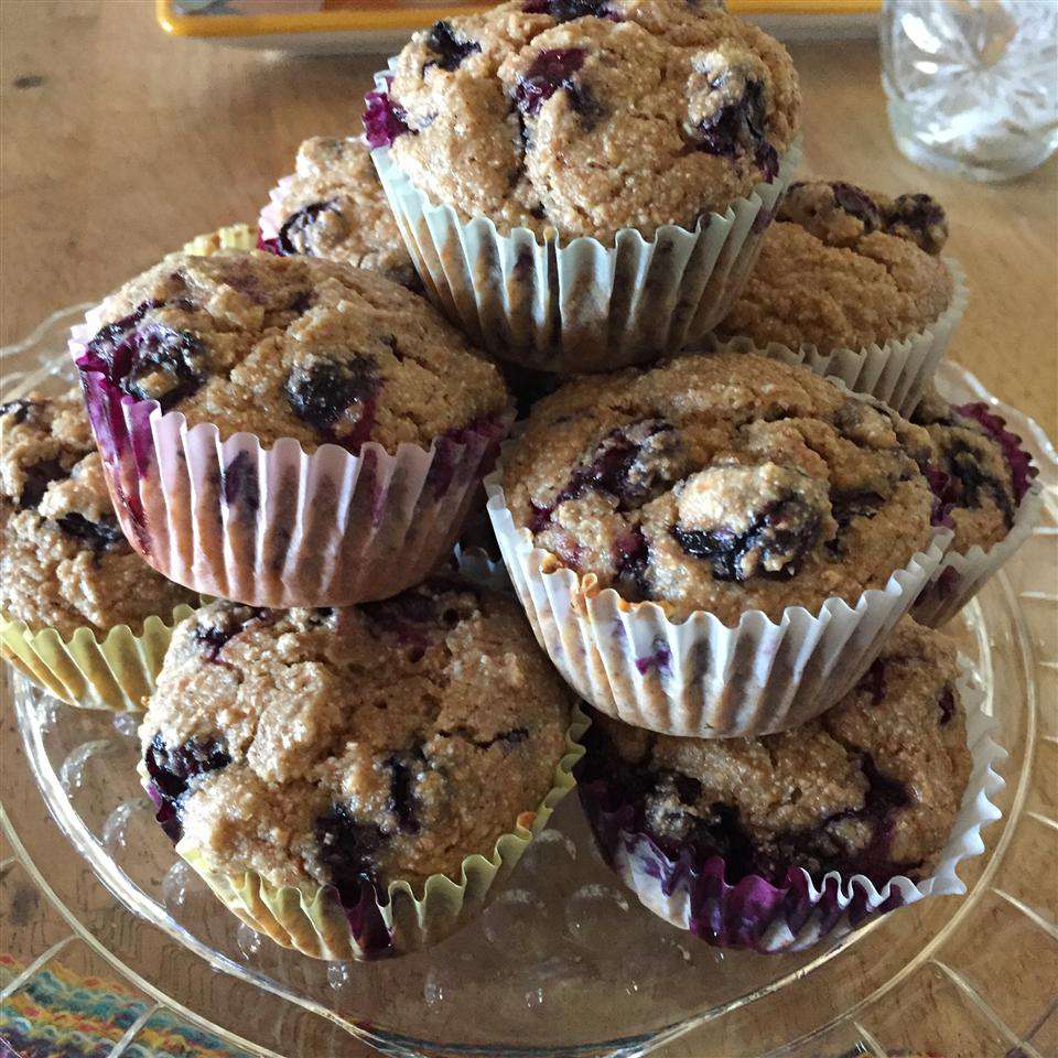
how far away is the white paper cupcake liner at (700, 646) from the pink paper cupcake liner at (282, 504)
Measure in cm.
Roughly 7.0 cm in a straight line.
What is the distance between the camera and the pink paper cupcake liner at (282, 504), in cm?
Depth: 27.4 cm.
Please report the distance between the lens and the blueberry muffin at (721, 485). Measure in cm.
Approximately 26.6 cm.
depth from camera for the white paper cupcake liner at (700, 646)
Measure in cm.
Estimated at 26.5 cm.
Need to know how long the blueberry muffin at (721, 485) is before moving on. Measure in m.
Best guess, 0.069 m.
